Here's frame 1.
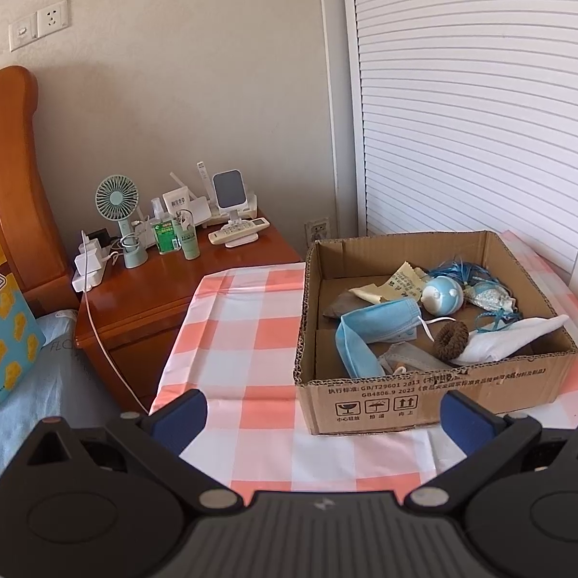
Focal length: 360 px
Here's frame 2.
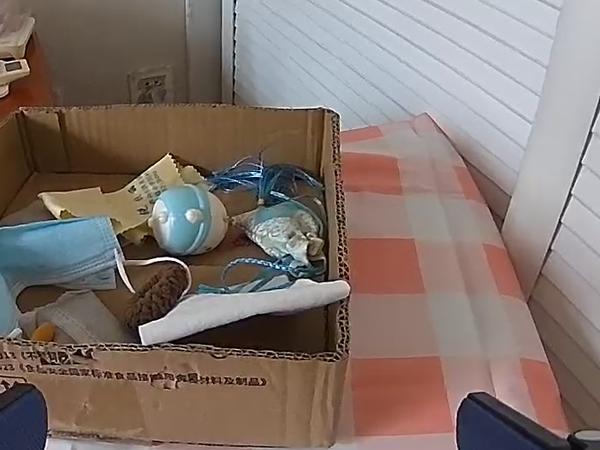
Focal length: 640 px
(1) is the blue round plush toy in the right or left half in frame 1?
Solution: Right
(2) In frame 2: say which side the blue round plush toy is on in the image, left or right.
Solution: Left
